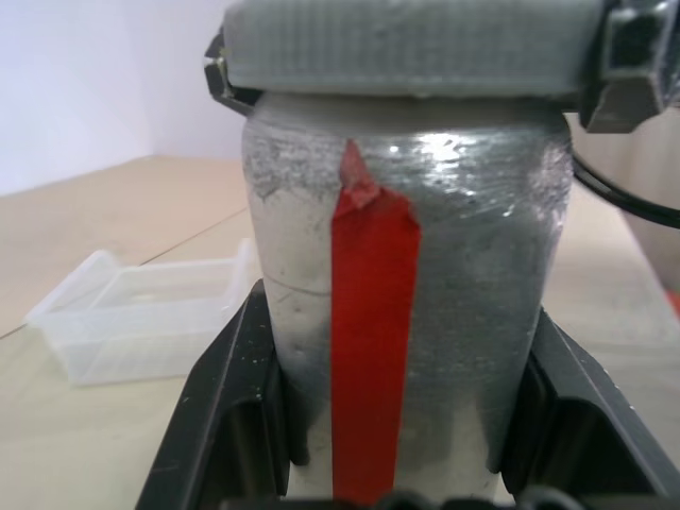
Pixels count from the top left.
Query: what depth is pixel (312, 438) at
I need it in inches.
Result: Roughly 2.7 in from the viewpoint.
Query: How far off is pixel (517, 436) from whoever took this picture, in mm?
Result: Its depth is about 67 mm.
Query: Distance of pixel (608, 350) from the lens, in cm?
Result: Pixel (608, 350) sits about 22.0 cm away.
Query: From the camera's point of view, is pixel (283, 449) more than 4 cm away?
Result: yes
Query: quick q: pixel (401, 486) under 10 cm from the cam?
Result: yes
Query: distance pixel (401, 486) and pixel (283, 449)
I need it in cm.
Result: ~2.0 cm
